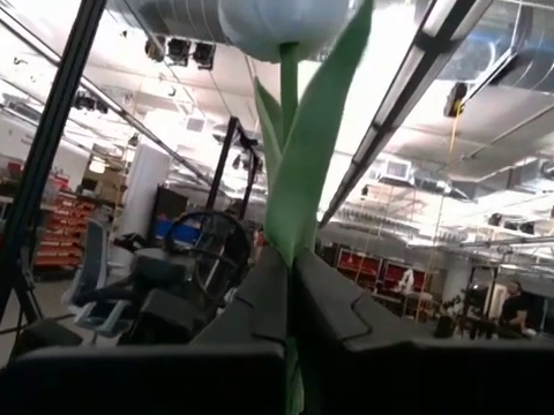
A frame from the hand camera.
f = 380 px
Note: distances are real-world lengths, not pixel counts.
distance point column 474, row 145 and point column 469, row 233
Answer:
4.5 feet
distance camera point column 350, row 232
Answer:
18.1 feet
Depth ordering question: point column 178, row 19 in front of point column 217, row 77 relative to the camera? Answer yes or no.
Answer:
yes
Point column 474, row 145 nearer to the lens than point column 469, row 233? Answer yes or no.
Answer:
yes
